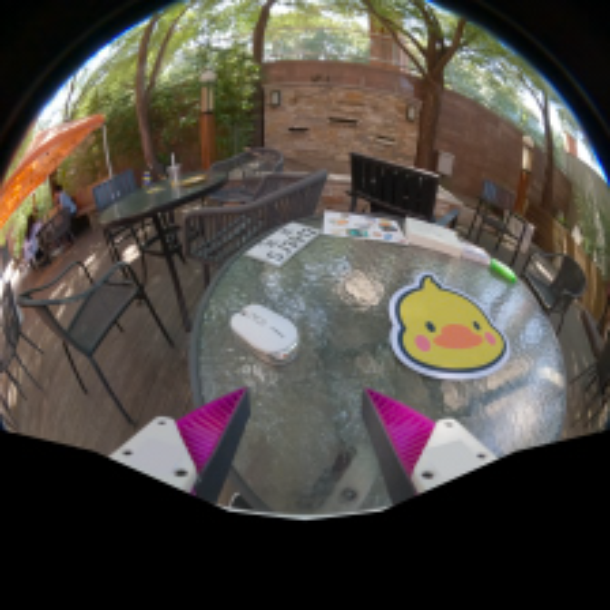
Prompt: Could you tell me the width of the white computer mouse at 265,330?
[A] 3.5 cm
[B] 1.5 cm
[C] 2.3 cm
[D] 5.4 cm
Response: [D]

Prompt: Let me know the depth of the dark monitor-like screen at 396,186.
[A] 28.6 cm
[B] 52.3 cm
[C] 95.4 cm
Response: [C]

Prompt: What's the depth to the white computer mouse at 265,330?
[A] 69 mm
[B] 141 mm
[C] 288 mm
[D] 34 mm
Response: [C]

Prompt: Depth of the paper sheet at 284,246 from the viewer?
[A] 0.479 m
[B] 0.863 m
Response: [A]

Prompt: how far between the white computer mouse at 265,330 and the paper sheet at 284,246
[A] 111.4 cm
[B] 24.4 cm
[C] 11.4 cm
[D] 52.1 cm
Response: [B]

